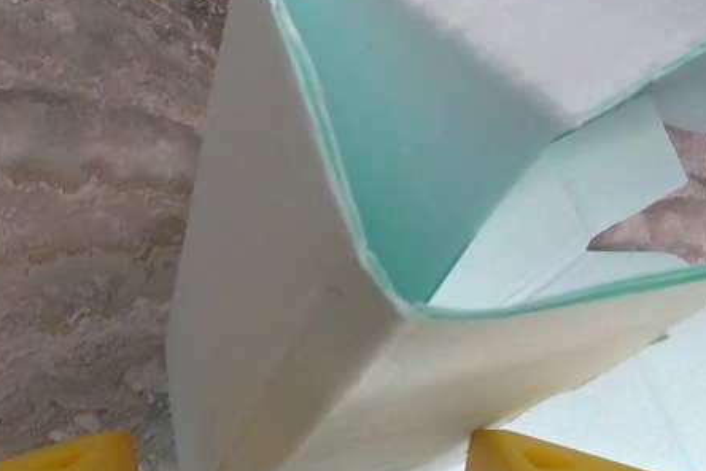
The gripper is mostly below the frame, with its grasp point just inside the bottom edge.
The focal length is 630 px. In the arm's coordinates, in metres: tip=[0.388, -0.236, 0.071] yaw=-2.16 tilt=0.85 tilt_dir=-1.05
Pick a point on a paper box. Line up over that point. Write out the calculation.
Paper box: at (366, 291)
Going straight down, the gripper lands at: (299, 468)
Error right in the picture: about -0.015 m (as if seen from straight overhead; perspective puts the point's pixel right of the landing spot)
Error up in the picture: about 0.017 m
Picture right, in the arm's axes = (cos(yaw), sin(yaw)) = (cos(-2.16), sin(-2.16)) = (-0.556, -0.831)
Picture up, in the arm's axes = (-sin(yaw), cos(yaw)) = (0.831, -0.556)
Move = error right * picture right + error up * picture up = -0.015 * (-0.556, -0.831) + 0.017 * (0.831, -0.556) = (0.022, 0.003) m
Target = tip + move = (0.388, -0.236) + (0.022, 0.003) = (0.410, -0.233) m
Distance to move = sqrt(0.022^2 + 0.003^2) = 0.022 m
Lined up to begin with (within 0.02 m)? 0.022 >= 0.02, so no
